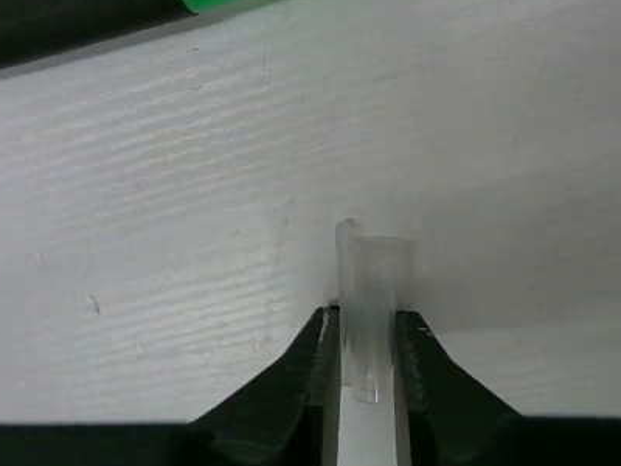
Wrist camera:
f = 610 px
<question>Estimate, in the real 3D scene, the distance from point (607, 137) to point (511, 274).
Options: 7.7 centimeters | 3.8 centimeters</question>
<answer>3.8 centimeters</answer>
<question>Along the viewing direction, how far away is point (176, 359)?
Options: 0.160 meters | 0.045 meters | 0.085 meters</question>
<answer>0.160 meters</answer>
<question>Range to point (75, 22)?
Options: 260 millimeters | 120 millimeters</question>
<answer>120 millimeters</answer>
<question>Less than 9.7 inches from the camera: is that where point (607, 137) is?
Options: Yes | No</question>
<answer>Yes</answer>
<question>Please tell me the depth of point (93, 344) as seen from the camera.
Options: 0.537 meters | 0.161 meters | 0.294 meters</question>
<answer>0.161 meters</answer>
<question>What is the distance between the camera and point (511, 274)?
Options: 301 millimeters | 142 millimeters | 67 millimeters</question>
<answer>142 millimeters</answer>
